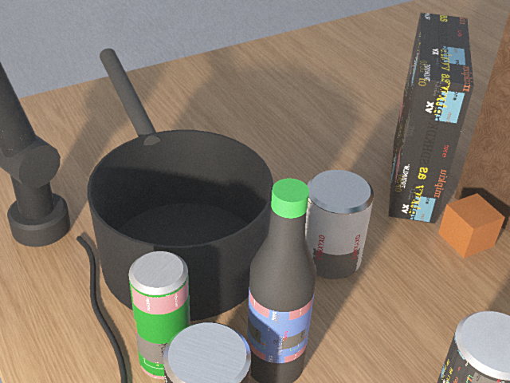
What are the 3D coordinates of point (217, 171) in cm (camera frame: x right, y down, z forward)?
(-4.7, -2.5, 83.5)

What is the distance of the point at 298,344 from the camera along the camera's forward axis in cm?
63.9

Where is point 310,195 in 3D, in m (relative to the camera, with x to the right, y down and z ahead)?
(0.060, 0.004, 0.735)

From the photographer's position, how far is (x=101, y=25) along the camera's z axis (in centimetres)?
294.3

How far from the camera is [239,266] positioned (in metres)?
0.71

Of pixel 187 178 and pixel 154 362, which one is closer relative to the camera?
pixel 154 362

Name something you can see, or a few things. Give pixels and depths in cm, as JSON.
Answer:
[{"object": "box", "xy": [430, 116], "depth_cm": 77.0}]

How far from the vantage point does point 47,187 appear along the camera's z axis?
78.4 centimetres

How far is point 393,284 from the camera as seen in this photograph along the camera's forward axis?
0.79m

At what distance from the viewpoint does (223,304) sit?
0.73 metres

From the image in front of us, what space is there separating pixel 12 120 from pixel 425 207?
1.637 feet

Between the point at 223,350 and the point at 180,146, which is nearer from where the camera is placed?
the point at 223,350

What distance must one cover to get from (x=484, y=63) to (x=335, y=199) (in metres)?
0.61

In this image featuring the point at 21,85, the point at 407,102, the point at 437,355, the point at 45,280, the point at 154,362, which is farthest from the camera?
the point at 21,85

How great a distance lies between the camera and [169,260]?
61.6 cm

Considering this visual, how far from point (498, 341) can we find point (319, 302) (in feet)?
0.72

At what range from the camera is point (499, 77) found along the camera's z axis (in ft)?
2.56

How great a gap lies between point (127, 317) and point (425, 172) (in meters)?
0.39
